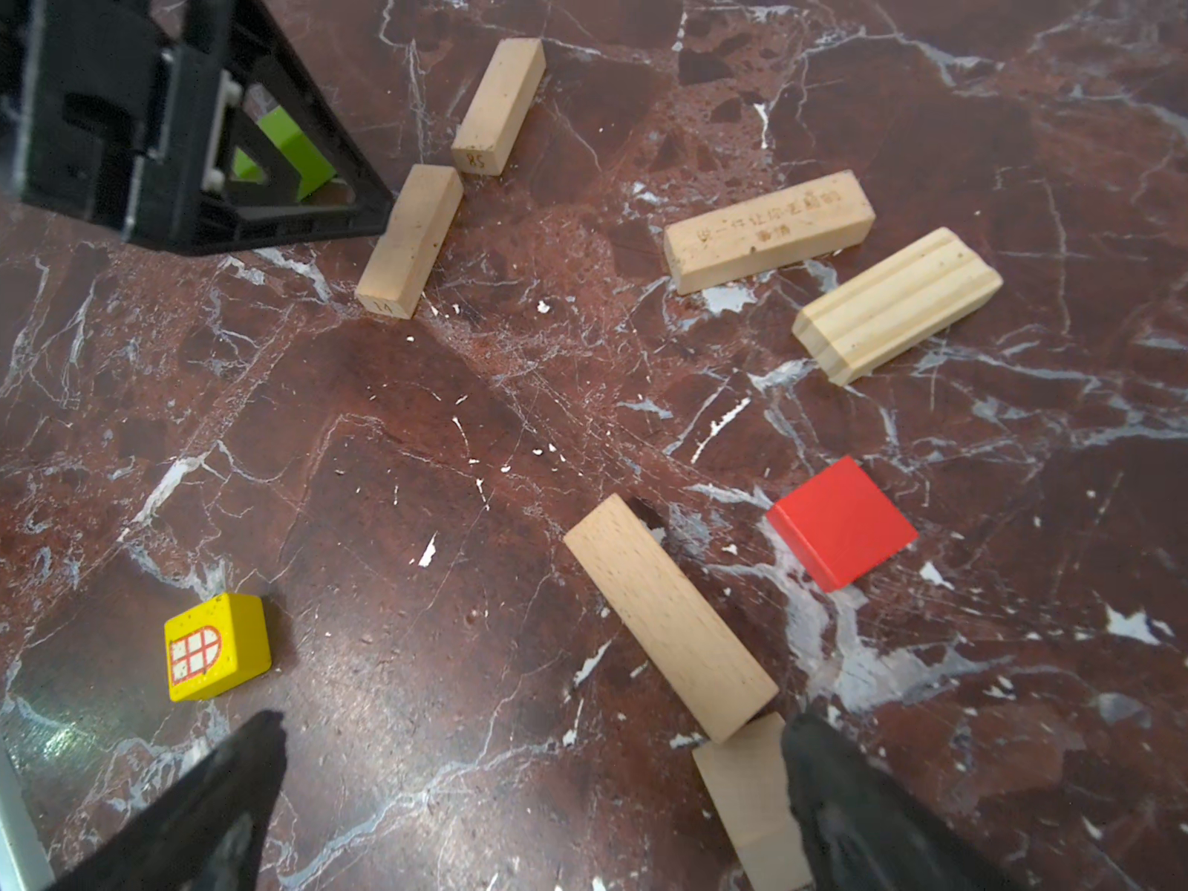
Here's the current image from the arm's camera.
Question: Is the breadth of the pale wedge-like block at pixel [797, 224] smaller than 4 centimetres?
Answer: yes

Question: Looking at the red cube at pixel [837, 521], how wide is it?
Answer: about 3.3 centimetres

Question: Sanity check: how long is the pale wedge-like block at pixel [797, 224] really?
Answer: about 8.0 centimetres

